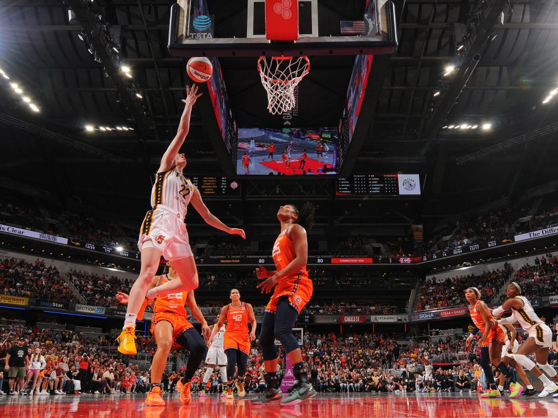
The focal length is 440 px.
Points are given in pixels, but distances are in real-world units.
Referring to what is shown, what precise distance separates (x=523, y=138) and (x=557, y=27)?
11920mm

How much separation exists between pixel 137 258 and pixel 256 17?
27692 millimetres

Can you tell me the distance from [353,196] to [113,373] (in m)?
18.8

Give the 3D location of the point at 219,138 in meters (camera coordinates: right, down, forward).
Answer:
(-2.50, -2.94, 18.59)

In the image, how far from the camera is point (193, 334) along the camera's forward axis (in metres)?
6.01

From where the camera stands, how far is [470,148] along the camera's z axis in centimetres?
3073

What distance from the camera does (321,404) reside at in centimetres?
528

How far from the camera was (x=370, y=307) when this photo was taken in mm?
33325

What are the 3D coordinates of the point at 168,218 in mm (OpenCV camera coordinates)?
(-1097, 99, 4443)

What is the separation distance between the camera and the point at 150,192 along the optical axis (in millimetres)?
34060

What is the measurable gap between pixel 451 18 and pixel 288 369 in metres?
14.7

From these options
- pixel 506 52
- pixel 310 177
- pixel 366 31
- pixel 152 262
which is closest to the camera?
pixel 152 262

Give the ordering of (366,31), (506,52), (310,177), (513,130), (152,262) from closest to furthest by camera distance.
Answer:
(152,262), (366,31), (506,52), (310,177), (513,130)

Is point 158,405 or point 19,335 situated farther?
point 19,335

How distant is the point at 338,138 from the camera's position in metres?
23.0

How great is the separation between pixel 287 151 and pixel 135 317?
64.0 ft

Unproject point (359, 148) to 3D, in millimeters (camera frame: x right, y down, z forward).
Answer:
(3698, -2772, 20425)

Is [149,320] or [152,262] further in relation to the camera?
[149,320]

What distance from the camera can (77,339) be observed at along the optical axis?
84.6 ft

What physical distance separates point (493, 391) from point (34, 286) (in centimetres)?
2729

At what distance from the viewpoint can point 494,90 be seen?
22.6 meters

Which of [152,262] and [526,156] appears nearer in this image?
[152,262]

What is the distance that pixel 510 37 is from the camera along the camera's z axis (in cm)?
1834
